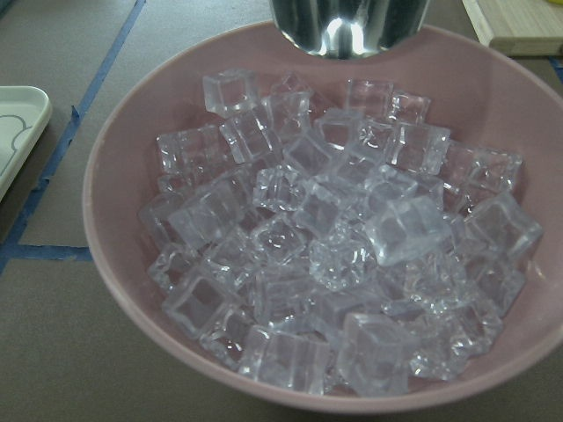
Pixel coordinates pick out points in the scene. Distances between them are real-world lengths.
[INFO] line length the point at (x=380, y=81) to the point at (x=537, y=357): 0.17 m
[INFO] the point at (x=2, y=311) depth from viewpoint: 0.23 m
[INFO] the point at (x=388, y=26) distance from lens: 0.21 m
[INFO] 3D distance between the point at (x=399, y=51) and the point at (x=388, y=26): 0.02 m
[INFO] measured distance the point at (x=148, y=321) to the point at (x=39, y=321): 0.14 m
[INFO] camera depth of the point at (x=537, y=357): 0.11 m
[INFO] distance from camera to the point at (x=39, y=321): 0.23 m
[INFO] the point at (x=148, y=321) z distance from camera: 0.12 m
